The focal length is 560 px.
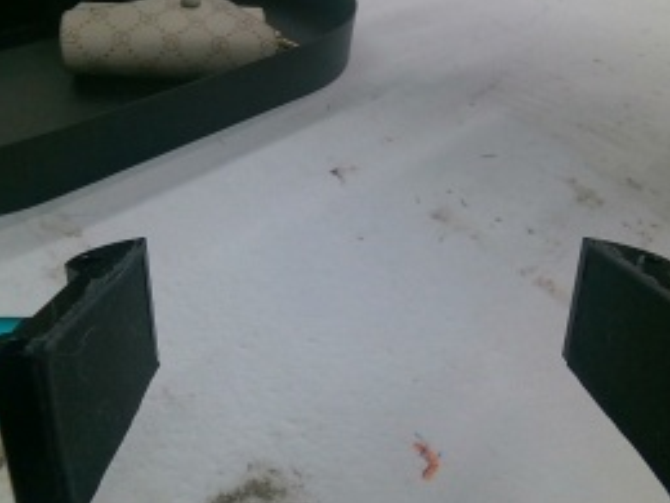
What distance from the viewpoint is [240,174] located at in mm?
249

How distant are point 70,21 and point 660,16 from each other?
431mm

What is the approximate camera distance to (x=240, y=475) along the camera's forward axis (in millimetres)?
153

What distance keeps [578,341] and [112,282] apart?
0.084 metres

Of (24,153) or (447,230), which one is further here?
(447,230)

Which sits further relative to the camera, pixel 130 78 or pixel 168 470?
pixel 130 78

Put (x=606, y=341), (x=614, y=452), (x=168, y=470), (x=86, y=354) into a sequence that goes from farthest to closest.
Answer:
(x=614, y=452), (x=168, y=470), (x=606, y=341), (x=86, y=354)

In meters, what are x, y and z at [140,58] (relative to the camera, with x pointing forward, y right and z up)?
(0.278, -0.098, 0.097)

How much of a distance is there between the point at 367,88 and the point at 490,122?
7.0 centimetres

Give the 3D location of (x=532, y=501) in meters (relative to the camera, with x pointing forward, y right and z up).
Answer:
(0.158, 0.056, -0.071)

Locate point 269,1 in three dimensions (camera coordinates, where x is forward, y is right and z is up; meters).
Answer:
(0.380, -0.045, 0.169)

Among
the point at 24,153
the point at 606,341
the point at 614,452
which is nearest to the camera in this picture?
the point at 606,341

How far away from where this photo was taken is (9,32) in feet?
1.021

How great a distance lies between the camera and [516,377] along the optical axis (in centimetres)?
18.8

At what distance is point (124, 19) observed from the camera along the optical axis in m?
0.279

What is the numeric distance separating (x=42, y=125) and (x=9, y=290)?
0.106 metres

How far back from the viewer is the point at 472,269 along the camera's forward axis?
223mm

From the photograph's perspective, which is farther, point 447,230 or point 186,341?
point 447,230

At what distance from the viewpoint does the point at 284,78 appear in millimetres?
283

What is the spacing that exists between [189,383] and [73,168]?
4.29 inches

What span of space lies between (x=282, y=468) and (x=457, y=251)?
11.5 cm

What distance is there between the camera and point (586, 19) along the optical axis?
1.408 feet

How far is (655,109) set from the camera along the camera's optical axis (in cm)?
33.7
